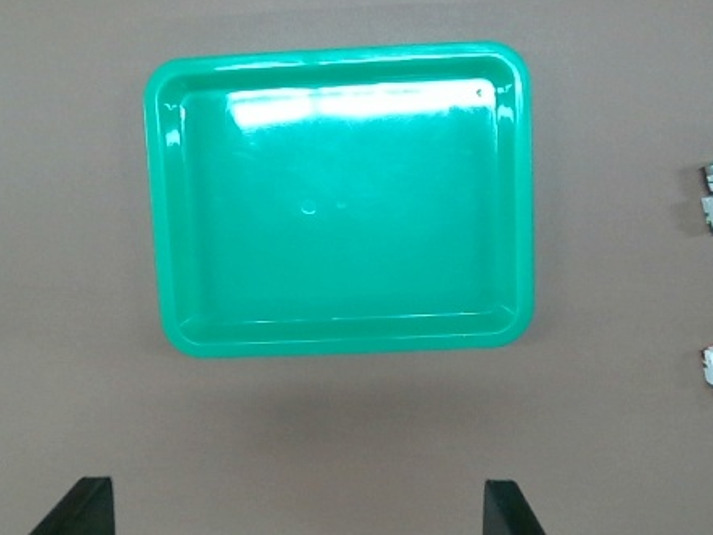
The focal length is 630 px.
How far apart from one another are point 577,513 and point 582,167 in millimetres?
328

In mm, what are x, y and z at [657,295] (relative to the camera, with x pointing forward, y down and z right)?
(579, 26, 275)

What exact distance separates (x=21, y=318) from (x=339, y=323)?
303mm

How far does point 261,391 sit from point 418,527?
20.2cm

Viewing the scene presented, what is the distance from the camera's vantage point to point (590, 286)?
579mm

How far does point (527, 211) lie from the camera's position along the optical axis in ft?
1.78

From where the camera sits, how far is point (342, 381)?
23.35 inches

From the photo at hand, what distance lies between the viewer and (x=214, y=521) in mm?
614

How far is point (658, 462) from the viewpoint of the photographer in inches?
23.67

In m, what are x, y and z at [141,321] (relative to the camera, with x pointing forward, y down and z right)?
(0.588, 0.051, -0.203)

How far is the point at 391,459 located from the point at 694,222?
35.3 centimetres

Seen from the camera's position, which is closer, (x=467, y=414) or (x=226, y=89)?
(x=226, y=89)

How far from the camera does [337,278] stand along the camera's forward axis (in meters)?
0.58

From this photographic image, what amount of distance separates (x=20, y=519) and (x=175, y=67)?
46.8 cm

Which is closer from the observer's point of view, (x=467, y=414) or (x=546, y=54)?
(x=546, y=54)

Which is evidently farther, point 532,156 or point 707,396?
point 707,396

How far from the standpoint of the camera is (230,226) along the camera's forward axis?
574mm

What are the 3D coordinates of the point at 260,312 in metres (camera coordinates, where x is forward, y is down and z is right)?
(0.585, 0.041, -0.090)

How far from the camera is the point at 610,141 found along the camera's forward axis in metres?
0.56

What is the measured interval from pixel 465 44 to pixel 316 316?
0.896 ft

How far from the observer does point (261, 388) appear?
595mm
